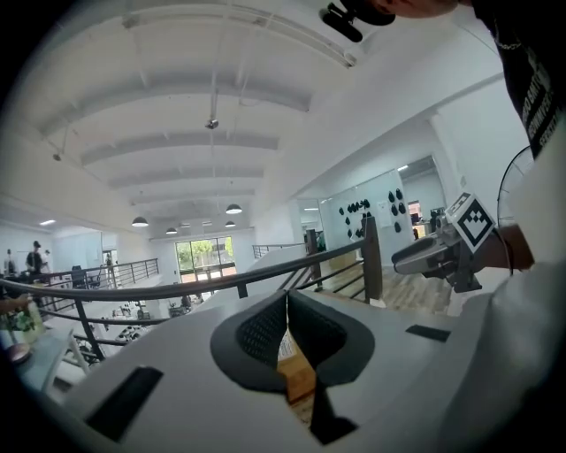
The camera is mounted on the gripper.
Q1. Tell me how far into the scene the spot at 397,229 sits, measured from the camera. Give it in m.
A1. Looks like 2.670 m.

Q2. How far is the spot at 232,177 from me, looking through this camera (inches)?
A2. The depth is 168.9 in.

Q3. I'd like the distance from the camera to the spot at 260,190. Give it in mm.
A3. 5164 mm from the camera.

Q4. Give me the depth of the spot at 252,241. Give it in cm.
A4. 638.9 cm from the camera.

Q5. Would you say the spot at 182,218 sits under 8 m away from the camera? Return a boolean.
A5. true

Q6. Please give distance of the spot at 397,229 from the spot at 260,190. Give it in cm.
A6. Just about 469.7 cm.

